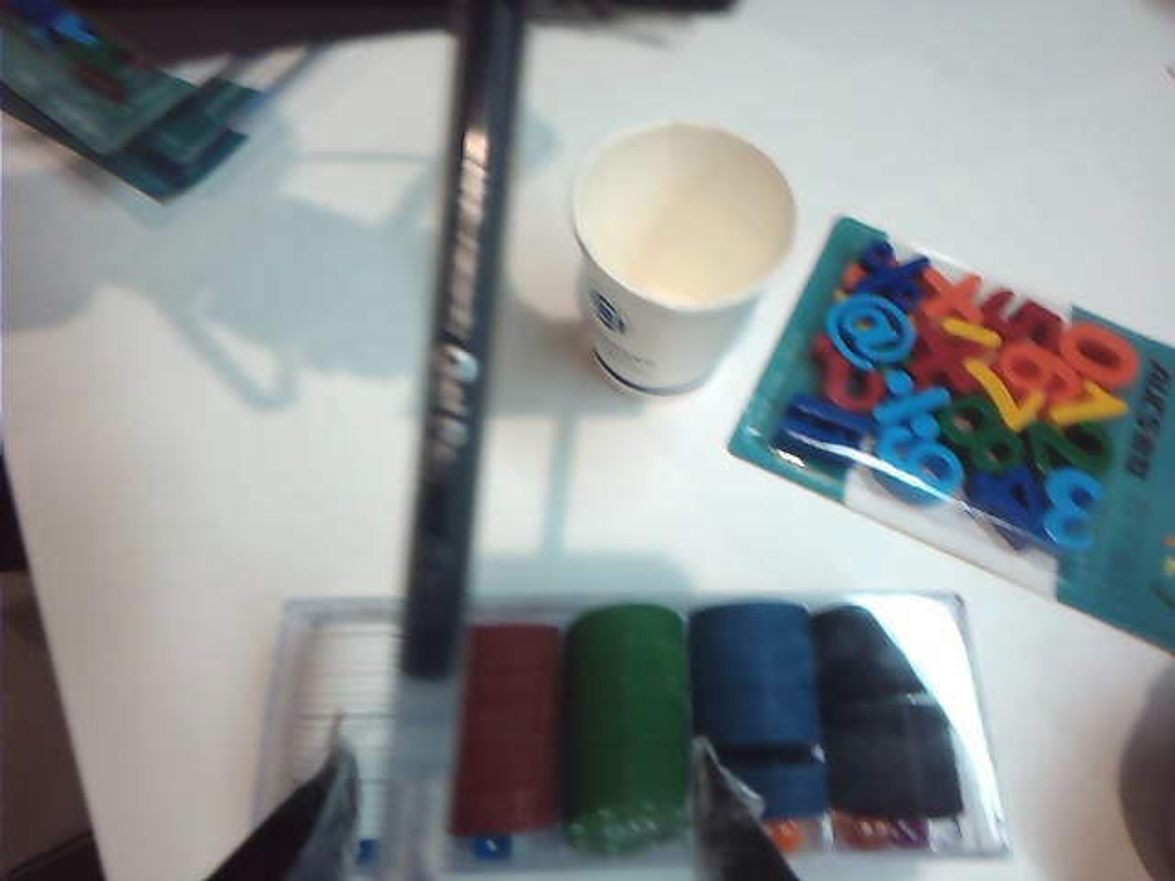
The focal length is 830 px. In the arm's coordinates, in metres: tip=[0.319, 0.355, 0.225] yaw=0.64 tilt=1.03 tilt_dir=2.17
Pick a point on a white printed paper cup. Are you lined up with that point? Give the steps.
White printed paper cup: pixel (683, 210)
Spot straight below the gripper: (532, 827)
Error right in the image ≈ 0.043 m
Error up in the image ≈ 0.202 m
Image right, in the arm's axes = (cos(yaw), sin(yaw)) = (cos(0.64), sin(0.64)) = (0.802, 0.597)
Image up, in the arm's axes = (-sin(yaw), cos(yaw)) = (-0.597, 0.802)
Move = error right × image right + error up × image up = 0.043 × (0.802, 0.597) + 0.202 × (-0.597, 0.802) = (-0.086, 0.188) m
Goal = tip + move = (0.319, 0.355) + (-0.086, 0.188) = (0.233, 0.543) m
Length of the move = √((-0.086)² + 0.188²) = 0.207 m
Lined up (within 0.02 m)? 0.207 ≥ 0.02, so no
